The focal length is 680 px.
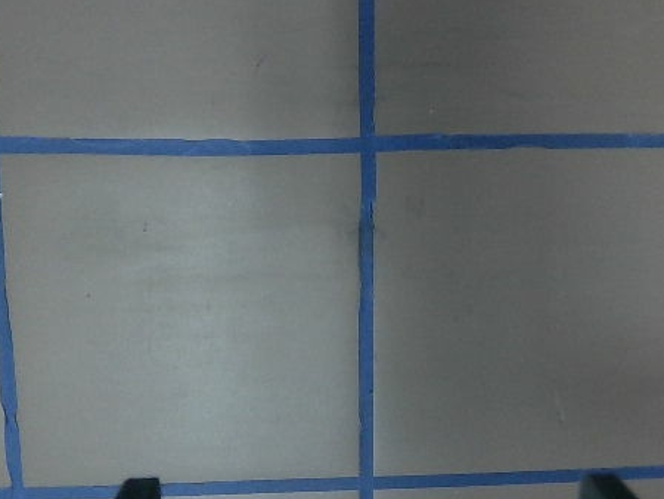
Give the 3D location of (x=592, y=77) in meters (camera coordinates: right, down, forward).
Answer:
(0.172, -0.114, 0.454)

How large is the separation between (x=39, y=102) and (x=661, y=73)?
0.407m

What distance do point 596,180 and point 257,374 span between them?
26.5cm

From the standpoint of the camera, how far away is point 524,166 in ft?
1.510

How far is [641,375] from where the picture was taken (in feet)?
1.612

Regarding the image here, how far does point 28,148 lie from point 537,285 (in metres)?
0.350

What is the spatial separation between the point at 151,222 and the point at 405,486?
0.257m

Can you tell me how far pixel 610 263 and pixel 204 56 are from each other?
1.006 ft

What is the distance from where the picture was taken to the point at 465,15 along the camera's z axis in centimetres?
44.1

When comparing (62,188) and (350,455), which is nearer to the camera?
(62,188)

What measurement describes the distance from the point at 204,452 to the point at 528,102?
32.4 centimetres

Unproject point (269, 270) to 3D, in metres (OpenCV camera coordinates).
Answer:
(-0.042, 0.014, 0.457)

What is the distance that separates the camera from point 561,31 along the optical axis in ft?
1.470

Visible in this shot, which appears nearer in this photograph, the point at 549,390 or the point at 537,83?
the point at 537,83

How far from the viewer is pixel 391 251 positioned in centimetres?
46.2

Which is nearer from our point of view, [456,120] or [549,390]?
[456,120]

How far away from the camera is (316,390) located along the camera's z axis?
1.551ft

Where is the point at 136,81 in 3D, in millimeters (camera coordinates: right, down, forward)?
(-124, -107, 430)

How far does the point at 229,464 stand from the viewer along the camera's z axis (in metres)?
0.476

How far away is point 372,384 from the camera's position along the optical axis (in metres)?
0.475

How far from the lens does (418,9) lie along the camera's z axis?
0.438 m
